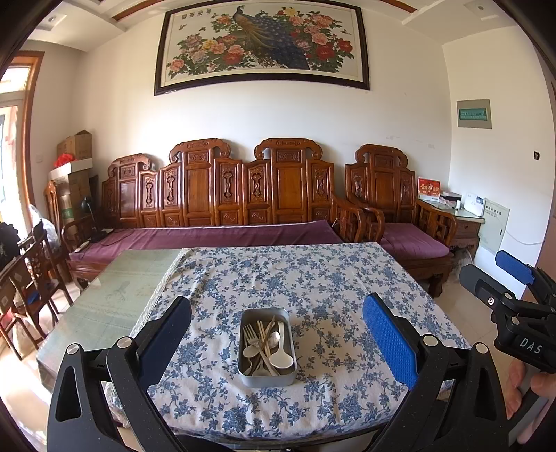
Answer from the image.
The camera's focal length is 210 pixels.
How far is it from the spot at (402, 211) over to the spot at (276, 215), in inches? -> 43.6 in or so.
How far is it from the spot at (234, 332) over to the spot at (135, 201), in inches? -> 64.0 in or so.
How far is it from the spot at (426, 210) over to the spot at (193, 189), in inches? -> 75.5 in or so.
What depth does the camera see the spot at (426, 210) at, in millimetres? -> About 1466 mm from the camera.
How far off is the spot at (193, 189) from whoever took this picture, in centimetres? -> About 156.6 cm from the camera.
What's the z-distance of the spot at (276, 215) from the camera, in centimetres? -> The depth is 162.5 cm.
